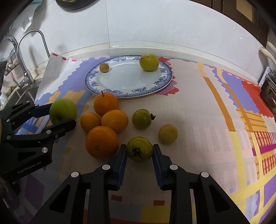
The pale yellow fruit at (167, 134) is approximately 2.6 centimeters in width.
Between the dried stem at (139, 149) and the colourful cloth at (215, 129), the more distant from the lens is the colourful cloth.
The real-world distance between the colourful cloth at (215, 129) and the dried stem at (139, 149) is approximately 14.5 centimeters.
The camera sees the pale yellow fruit at (167, 134) at a depth of 12.9 centimeters.
